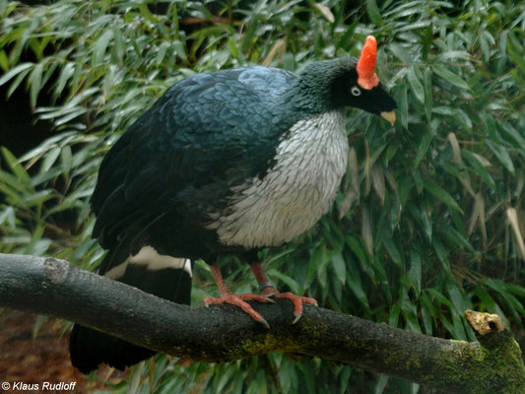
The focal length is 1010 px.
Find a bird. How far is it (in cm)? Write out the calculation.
Position in the image: (224, 180)
Opposite edges: (70, 340), (374, 41)
Apparent span = √((374 - 70)² + (340 - 41)²) = 426 px
Actual span ≈ 60.0 cm
Distance = focal length × actual span / apparent span = 1010 × 60.0 / 426 = 142.3 cm
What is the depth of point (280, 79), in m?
1.481
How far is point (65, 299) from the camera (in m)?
1.206
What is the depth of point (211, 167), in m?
1.404
